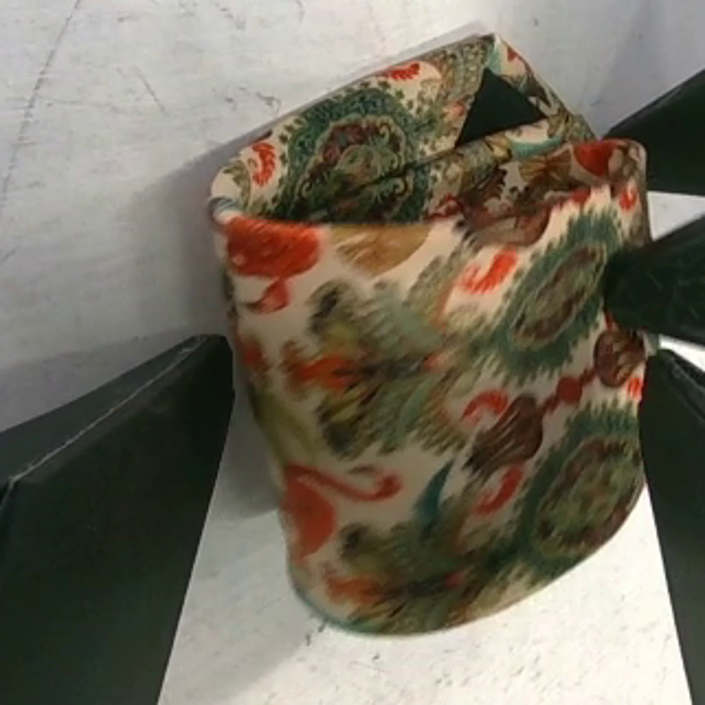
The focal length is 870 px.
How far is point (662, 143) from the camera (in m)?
0.216
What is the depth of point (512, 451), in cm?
14.6
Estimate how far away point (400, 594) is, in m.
0.148
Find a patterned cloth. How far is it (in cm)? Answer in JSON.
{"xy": [446, 385], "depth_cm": 13.5}
